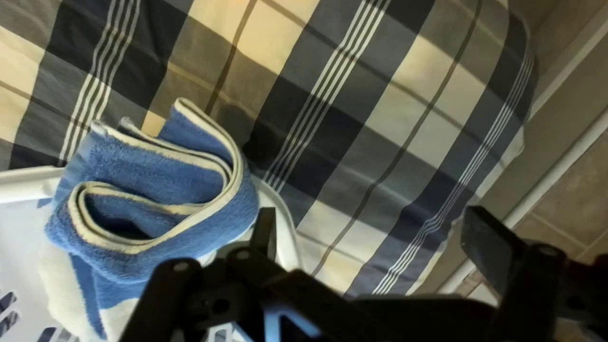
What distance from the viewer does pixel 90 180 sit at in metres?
0.333

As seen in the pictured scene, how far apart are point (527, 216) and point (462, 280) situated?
0.306 m

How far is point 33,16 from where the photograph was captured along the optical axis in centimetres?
48.6

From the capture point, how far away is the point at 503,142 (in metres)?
0.623

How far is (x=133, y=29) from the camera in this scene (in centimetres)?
49.9

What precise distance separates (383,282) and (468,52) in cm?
46.4

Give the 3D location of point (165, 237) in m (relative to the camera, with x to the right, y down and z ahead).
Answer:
(-0.126, 0.057, 0.312)

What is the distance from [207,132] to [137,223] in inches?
4.10

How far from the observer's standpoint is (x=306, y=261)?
0.665 m

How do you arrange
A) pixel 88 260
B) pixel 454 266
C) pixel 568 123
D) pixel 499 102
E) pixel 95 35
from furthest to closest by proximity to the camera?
pixel 454 266 > pixel 568 123 > pixel 499 102 > pixel 95 35 > pixel 88 260

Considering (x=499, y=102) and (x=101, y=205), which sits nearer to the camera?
(x=101, y=205)

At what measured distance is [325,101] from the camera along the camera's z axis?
0.549m

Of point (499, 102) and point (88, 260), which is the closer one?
point (88, 260)

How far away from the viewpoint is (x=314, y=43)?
51.7 centimetres

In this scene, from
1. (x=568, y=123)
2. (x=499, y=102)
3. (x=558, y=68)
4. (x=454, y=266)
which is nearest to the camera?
(x=499, y=102)

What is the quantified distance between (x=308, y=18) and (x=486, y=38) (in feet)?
0.910

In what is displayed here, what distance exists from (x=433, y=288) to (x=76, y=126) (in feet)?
3.932

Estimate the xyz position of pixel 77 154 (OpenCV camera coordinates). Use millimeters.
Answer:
(-220, -18, 336)

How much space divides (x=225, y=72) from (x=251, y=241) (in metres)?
0.455

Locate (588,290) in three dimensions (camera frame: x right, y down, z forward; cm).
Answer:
(9.0, 3.7, 11.1)

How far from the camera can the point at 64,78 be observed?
0.518 metres

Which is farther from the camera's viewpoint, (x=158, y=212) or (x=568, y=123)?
(x=568, y=123)

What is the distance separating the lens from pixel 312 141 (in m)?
0.573
